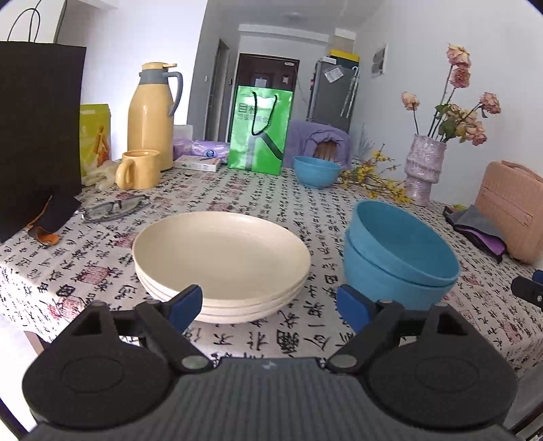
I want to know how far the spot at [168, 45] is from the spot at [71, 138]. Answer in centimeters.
Around 286.7 centimeters, point to point.
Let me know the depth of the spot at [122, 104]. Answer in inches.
Around 101.8 inches.
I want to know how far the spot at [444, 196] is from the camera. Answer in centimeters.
Estimated at 106.5 centimeters.
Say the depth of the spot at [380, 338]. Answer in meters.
Maybe 0.069 meters.
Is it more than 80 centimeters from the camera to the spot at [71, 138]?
no
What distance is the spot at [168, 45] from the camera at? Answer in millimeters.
Roughly 2286 millimeters.
